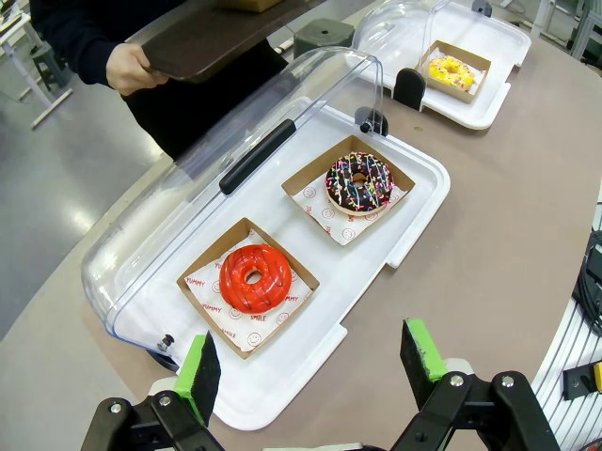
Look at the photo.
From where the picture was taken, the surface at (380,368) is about three hundred eighty-four millimetres away.
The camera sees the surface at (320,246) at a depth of four hundred fifty-one millimetres.
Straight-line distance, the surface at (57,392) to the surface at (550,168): one thousand nine hundred seven millimetres.
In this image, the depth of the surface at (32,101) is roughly two thousand three hundred fifty-six millimetres.
